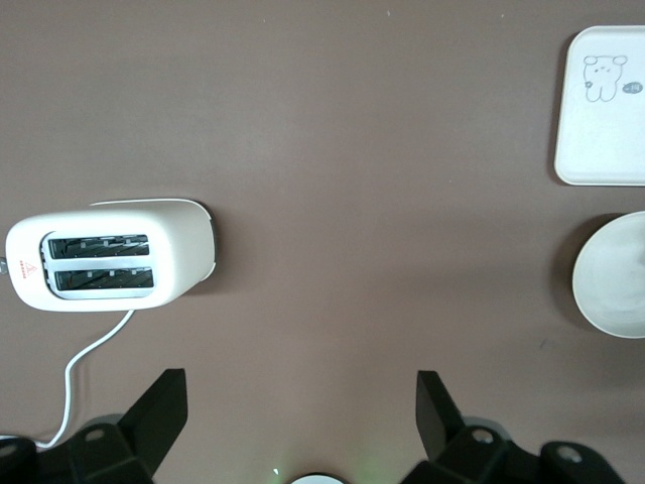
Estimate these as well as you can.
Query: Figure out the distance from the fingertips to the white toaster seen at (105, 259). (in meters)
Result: 0.438m
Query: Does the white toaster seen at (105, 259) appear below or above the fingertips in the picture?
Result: above
